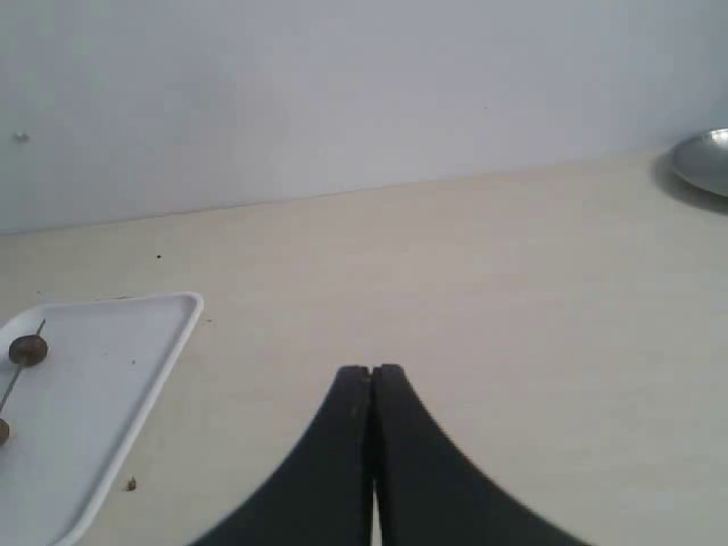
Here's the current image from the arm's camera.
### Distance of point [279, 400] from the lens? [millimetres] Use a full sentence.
Point [279, 400] lies at roughly 394 mm from the camera.

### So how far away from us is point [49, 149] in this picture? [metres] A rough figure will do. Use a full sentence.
Point [49, 149] sits 0.66 m from the camera.

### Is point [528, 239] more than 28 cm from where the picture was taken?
Yes.

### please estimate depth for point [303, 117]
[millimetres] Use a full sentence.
Point [303, 117] appears at a camera distance of 637 mm.

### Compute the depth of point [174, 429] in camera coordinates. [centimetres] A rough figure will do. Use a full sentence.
Point [174, 429] lies at roughly 39 cm from the camera.

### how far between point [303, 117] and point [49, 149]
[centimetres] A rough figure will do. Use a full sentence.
A string stretched from point [303, 117] to point [49, 149] would measure 30 cm.

